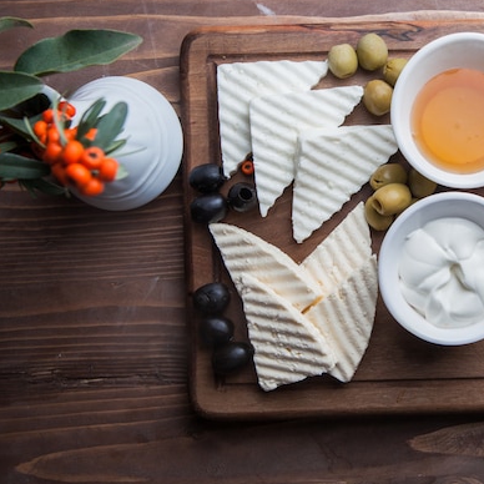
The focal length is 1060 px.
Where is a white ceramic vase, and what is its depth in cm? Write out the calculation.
Position in the image: (140, 137)
Endpoints: (125, 77), (146, 202)
Apparent span = sqrt((146 - 125)^2 + (202 - 77)^2) = 127 px
Physical span: about 6.6 cm
Distance from the camera = focal length * physical span / apparent span = 1060 * 6.6 / 127 = 55.1 cm
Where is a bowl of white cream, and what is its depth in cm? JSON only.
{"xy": [453, 268], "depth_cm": 54.5}
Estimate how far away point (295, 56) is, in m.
0.58
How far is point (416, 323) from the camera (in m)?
0.54
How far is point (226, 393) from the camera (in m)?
0.58
